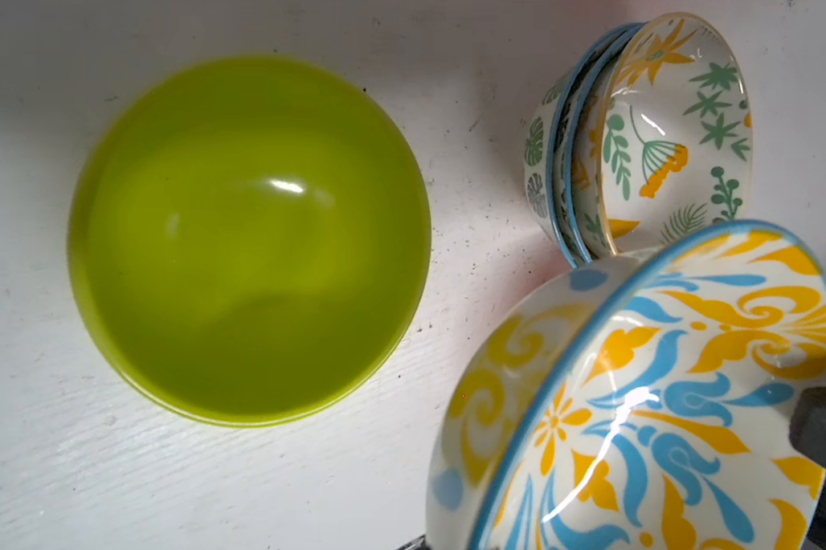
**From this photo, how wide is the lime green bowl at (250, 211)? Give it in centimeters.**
11.0

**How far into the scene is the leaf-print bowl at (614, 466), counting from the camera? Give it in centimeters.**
16.0

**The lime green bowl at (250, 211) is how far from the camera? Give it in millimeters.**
210

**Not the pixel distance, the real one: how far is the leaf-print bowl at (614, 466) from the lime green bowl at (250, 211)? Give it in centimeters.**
15.6

